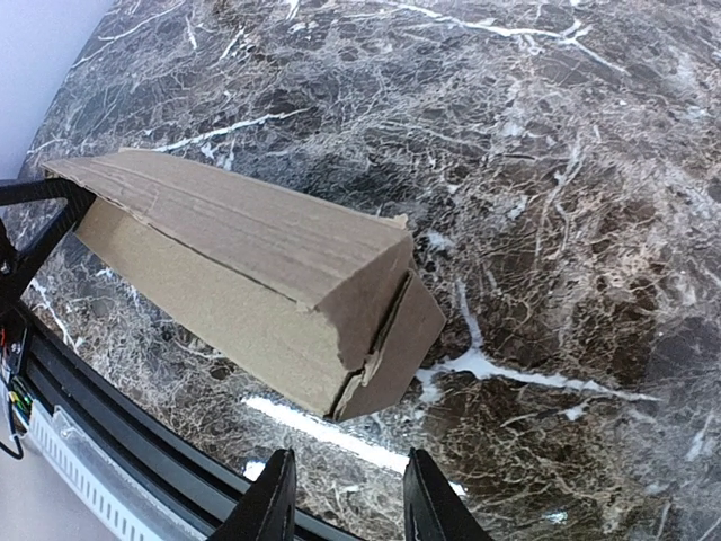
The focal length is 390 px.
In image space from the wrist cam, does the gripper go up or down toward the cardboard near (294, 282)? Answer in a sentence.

In my own camera frame, to point at the cardboard near (294, 282) I have to go up.

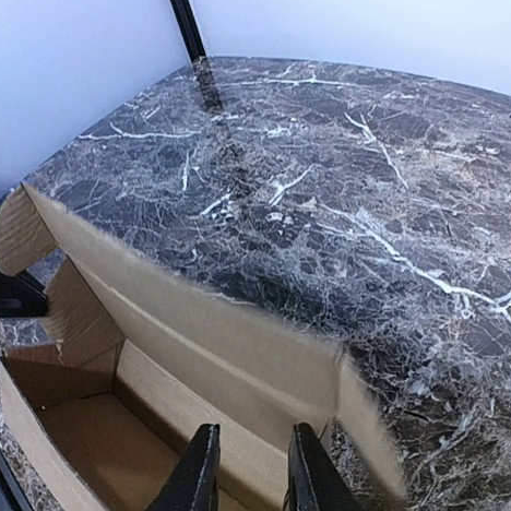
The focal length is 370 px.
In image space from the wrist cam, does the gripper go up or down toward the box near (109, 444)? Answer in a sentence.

In my own camera frame, to point at the box near (109, 444) I have to go down.

